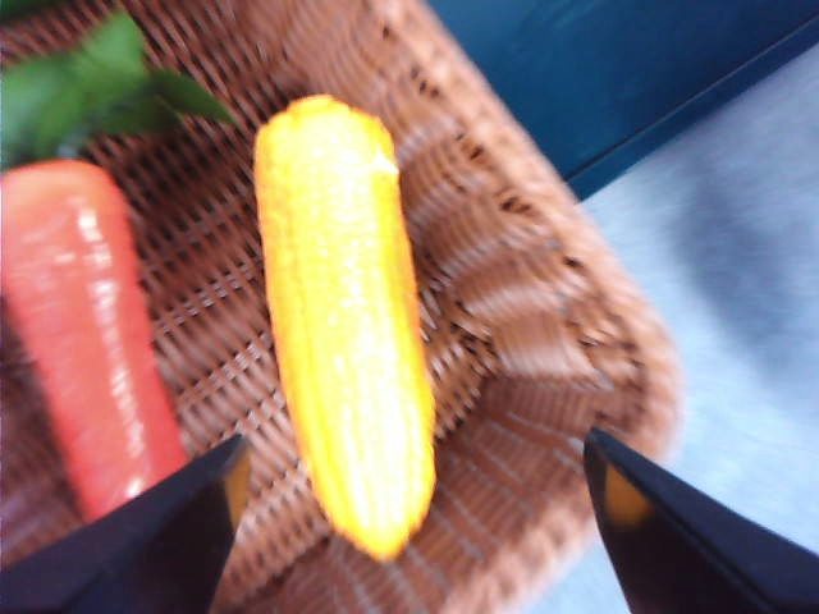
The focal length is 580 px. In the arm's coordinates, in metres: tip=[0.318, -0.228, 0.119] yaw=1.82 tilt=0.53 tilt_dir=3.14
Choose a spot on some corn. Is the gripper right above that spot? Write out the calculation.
Corn: pixel (342, 320)
Going straight down, the gripper lands at: (400, 433)
Error right in the image ≈ -0.018 m
Error up in the image ≈ 0.032 m
Image right, in the arm's axes = (cos(yaw), sin(yaw)) = (cos(1.82), sin(1.82)) = (-0.247, 0.969)
Image up, in the arm's axes = (-sin(yaw), cos(yaw)) = (-0.969, -0.247)
Move = error right × image right + error up × image up = -0.018 × (-0.247, 0.969) + 0.032 × (-0.969, -0.247) = (-0.027, -0.025) m
New position = tip + move = (0.318, -0.228) + (-0.027, -0.025) = (0.291, -0.253) m
Distance to move = √((-0.027)² + (-0.025)²) = 0.037 m
Lined up (within 0.02 m)? 0.037 ≥ 0.02, so no
